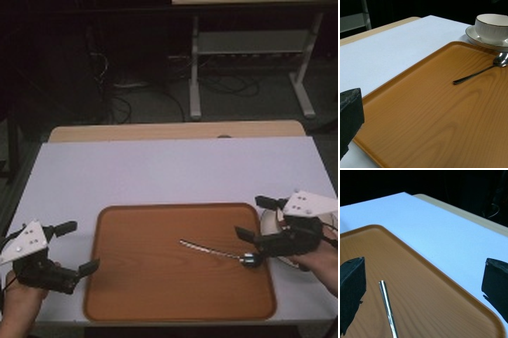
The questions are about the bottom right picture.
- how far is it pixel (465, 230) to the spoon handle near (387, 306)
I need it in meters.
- 0.305 meters
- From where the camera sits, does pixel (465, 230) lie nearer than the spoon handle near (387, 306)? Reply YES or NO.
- NO
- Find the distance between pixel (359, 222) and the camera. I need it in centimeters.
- 44.6 centimeters
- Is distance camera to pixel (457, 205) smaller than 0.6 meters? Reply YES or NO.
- NO
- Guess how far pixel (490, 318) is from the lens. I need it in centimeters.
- 22.6 centimeters
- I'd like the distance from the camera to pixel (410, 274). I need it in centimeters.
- 28.7 centimeters
